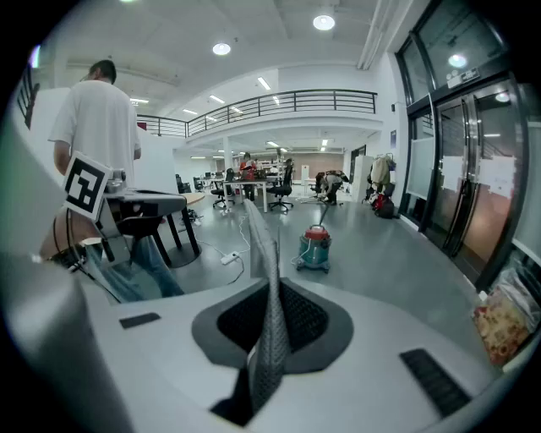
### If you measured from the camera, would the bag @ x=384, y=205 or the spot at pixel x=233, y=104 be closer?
The nearer one is the bag @ x=384, y=205.

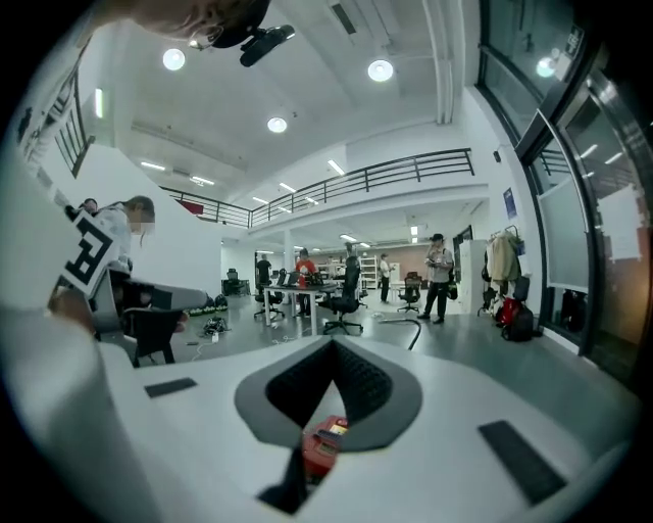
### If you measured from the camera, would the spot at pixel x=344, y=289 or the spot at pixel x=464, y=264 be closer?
The nearer one is the spot at pixel x=344, y=289.

